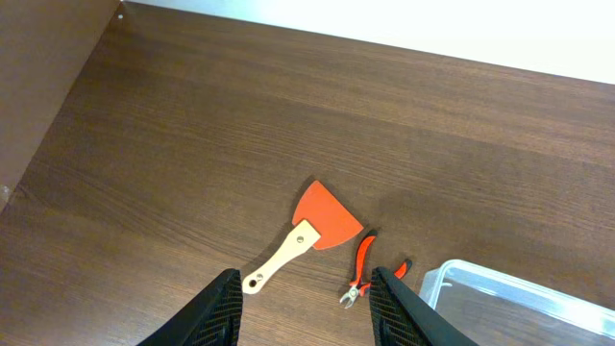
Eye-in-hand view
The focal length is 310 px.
If the robot picked up the container seen at (506, 311), which horizontal direction would it need to carry it to reach the wooden handle?
A. right
B. left
-> B
Direction in the image for moving the scraper to the container seen at (506, 311)? Pick up or down.
A. up
B. down
-> B
in the picture, is the wooden handle down or up relative to the container seen at (506, 311)?
A. up
B. down
-> A
Seen from the wrist camera, is moving the container seen at (506, 311) toward the scraper a move to the right or to the left?
A. right
B. left
-> B
